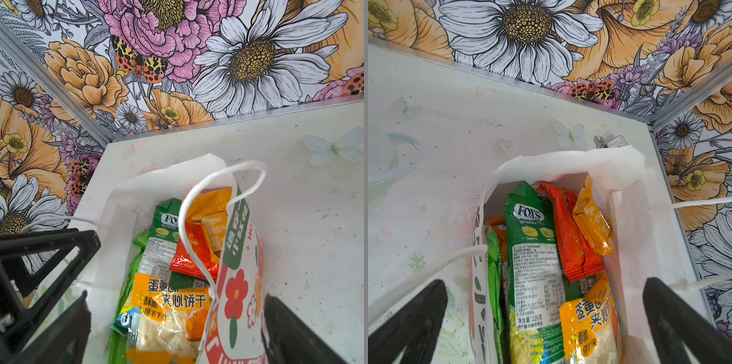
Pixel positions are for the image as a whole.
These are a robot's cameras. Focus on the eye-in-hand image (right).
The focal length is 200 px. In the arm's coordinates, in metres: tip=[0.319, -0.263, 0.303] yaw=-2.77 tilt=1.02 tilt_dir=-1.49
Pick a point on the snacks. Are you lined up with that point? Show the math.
Snacks: at (535, 252)
Spot straight below the gripper: (498, 292)
Offset right in the image ≈ 0.028 m
Offset up in the image ≈ 0.030 m
Image right, in the arm's axes = (cos(yaw), sin(yaw)) = (cos(-2.77), sin(-2.77)) = (-0.932, -0.363)
Image up, in the arm's axes = (-sin(yaw), cos(yaw)) = (0.363, -0.932)
Move = offset right × image right + offset up × image up = 0.028 × (-0.932, -0.363) + 0.030 × (0.363, -0.932) = (-0.015, -0.038) m
Target = tip + move = (0.319, -0.263) + (-0.015, -0.038) = (0.304, -0.301) m
Distance to move = √((-0.015)² + (-0.038)²) = 0.041 m
Lined up (within 0.02 m)? 0.041 ≥ 0.02, so no
